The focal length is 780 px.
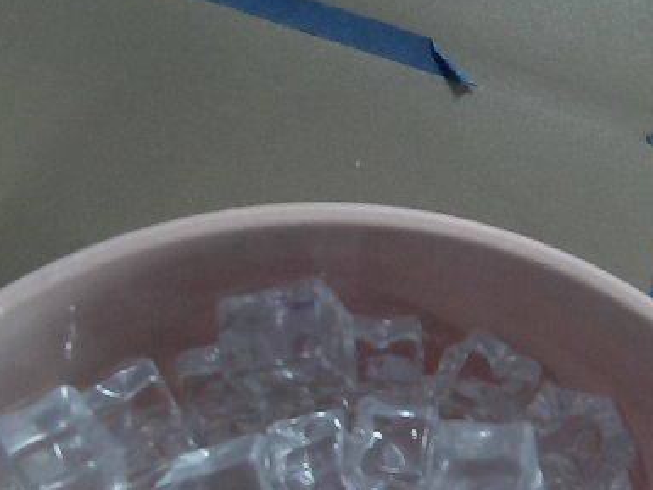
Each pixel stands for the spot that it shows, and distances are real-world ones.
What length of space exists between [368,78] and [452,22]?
3.0cm

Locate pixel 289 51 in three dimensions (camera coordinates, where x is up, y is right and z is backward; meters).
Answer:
(0.057, -0.011, -0.239)

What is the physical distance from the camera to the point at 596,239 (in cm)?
23.3

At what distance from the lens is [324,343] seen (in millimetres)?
168

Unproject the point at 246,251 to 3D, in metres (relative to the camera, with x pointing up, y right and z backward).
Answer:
(-0.001, -0.014, -0.143)

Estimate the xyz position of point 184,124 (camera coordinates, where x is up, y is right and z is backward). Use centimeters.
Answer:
(3.5, -4.2, -23.5)

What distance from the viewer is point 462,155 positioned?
235 millimetres

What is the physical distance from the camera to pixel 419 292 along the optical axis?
163mm

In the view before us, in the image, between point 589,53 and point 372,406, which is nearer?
point 372,406

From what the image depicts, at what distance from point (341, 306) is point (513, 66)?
4.34 inches

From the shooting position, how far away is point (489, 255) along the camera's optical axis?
0.14 meters

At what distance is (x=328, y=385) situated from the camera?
0.555 feet

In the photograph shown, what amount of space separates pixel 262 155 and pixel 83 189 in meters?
0.05

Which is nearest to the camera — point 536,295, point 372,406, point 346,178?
point 536,295

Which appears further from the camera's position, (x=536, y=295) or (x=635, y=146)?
(x=635, y=146)

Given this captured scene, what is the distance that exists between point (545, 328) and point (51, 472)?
105 mm

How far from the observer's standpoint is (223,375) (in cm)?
17.2

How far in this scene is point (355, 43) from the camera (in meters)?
0.24

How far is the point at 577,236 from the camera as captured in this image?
0.23 metres

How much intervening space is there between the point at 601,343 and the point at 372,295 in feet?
0.16

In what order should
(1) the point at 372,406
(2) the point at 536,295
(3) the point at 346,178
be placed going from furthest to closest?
(3) the point at 346,178, (1) the point at 372,406, (2) the point at 536,295

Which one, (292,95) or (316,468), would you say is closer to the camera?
(316,468)
